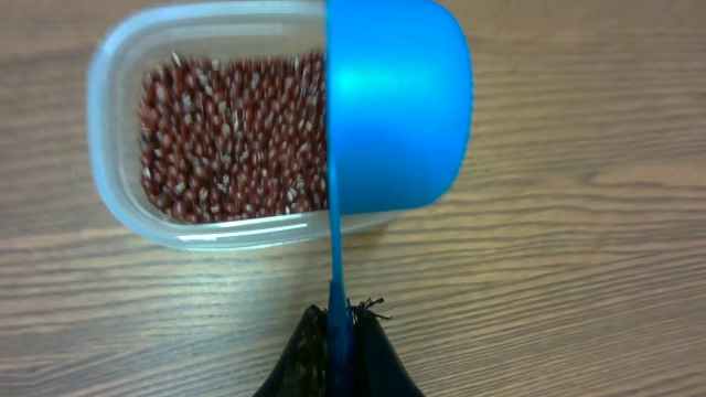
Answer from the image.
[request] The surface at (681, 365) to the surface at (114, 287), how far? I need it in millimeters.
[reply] about 407 mm
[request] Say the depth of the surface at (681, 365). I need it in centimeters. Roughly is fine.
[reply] about 27 cm
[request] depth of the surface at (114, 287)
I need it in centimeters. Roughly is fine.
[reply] about 21 cm
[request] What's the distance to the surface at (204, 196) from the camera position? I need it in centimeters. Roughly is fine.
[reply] about 18 cm
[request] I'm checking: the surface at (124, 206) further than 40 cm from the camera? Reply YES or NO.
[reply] NO
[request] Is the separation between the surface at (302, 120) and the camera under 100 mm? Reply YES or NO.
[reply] NO
